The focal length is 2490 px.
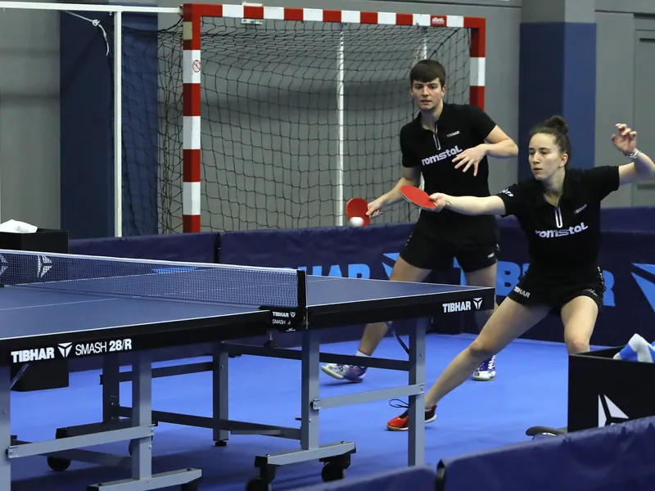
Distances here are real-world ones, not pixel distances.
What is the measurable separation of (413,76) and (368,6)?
7859 mm

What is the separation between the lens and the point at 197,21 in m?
15.5

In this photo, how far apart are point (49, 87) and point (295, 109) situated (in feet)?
9.38

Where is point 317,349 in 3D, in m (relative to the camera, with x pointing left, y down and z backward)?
(0.04, 0.39, -9.18)

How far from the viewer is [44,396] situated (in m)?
13.2

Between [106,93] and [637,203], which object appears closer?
[106,93]

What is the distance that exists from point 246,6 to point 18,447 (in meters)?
8.55

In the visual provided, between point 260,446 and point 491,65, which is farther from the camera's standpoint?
point 491,65

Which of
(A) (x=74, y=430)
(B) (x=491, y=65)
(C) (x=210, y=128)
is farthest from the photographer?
(B) (x=491, y=65)

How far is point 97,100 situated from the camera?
54.5 feet

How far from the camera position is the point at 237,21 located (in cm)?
1853

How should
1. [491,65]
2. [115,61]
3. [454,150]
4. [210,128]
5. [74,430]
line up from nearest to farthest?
1. [74,430]
2. [454,150]
3. [115,61]
4. [210,128]
5. [491,65]

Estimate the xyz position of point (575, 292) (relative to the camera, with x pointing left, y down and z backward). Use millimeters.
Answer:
(-1040, 197, -10406)

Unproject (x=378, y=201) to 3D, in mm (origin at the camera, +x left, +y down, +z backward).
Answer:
(-244, -209, -11875)

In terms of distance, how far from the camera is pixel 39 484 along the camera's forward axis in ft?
32.1

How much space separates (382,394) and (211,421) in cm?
99

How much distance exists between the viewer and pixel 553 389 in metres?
13.8

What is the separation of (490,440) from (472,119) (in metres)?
2.36

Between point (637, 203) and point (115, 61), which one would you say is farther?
point (637, 203)

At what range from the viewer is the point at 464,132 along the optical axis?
1309cm

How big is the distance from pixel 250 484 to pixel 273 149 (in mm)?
9862

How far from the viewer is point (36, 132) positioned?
16.8 meters

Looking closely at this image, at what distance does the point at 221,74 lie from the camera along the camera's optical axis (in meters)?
18.4
